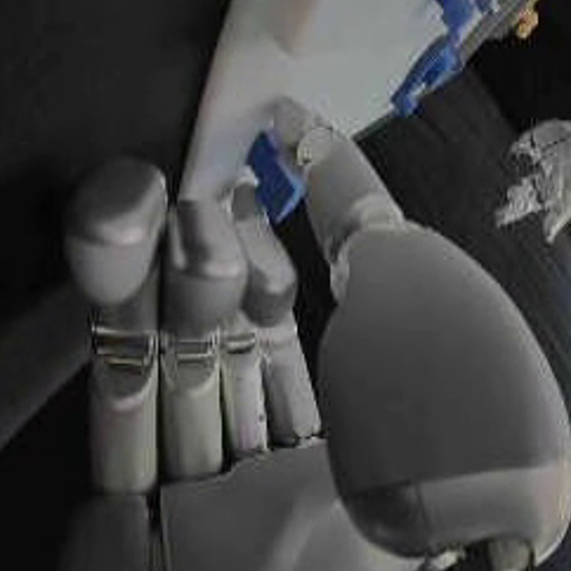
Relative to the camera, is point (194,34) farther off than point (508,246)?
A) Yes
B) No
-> B
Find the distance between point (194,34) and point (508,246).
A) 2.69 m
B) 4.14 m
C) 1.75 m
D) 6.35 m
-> C
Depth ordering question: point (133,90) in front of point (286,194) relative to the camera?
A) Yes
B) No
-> A
